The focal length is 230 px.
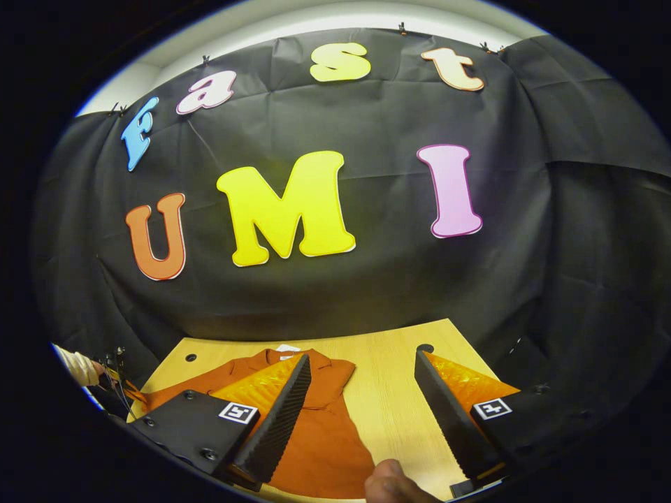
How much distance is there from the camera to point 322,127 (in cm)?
57.4

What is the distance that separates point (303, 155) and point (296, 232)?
25.8 cm

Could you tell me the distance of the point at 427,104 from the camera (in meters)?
0.534

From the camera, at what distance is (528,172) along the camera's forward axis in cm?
54.4

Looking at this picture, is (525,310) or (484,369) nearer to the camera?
(484,369)

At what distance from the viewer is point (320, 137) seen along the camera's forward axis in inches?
22.81

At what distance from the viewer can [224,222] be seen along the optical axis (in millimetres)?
638

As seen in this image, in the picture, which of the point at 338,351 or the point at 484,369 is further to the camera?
the point at 338,351

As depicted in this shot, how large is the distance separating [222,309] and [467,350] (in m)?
0.842

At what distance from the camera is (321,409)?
42.8 centimetres

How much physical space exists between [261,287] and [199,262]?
24.8 centimetres

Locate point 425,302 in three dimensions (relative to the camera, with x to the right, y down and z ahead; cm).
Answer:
(30.4, 20.0, 70.2)

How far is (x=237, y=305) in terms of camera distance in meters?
0.712

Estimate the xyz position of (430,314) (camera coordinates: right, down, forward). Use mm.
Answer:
(333, 256, 715)

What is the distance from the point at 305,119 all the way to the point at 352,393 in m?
0.891

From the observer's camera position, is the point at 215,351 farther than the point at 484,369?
Yes

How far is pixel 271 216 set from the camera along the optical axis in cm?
62.8

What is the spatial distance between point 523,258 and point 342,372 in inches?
31.17

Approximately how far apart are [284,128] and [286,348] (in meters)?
0.824

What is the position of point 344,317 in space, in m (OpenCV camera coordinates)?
(0.028, 0.251, 0.721)

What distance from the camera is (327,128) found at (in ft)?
1.885
